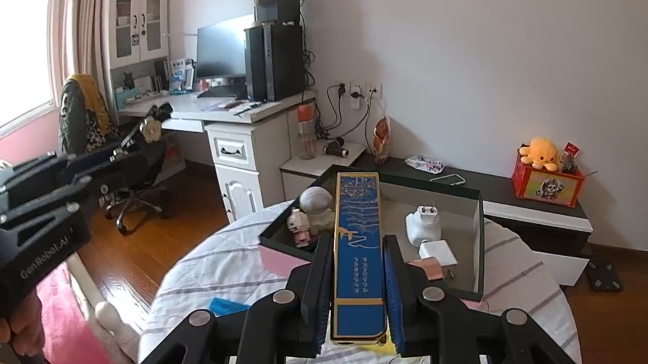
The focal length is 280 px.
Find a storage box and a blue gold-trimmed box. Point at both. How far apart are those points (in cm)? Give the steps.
Storage box: pixel (557, 187), depth ~ 100.8 cm
Blue gold-trimmed box: pixel (357, 303), depth ~ 8.6 cm
Difference in the image plane ~ 91.0 cm
Depth difference = 100.8 - 8.6 = 92.2 cm
Straight-line distance = sqrt(difference in the image plane**2 + depth difference**2) = sqrt(91.0**2 + 92.2**2) = 129.5 cm
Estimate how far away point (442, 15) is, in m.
1.103
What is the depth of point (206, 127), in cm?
115.1
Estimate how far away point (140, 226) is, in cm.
147.6
